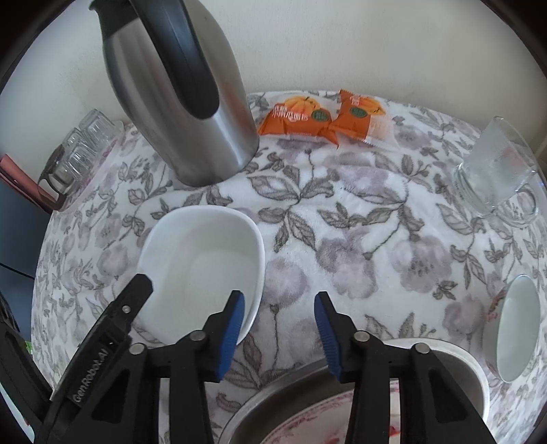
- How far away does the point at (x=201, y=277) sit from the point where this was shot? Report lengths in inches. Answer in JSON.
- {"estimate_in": 8.0}
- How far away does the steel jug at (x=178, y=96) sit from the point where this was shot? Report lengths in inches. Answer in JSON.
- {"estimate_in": 4.0}
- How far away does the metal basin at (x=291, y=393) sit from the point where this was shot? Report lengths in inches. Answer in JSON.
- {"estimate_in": 4.3}
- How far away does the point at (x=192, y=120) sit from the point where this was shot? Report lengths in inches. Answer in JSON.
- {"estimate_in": 6.3}
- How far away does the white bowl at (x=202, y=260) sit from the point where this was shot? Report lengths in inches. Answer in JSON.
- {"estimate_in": 8.2}
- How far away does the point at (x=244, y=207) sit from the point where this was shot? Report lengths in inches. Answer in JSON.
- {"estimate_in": 8.6}
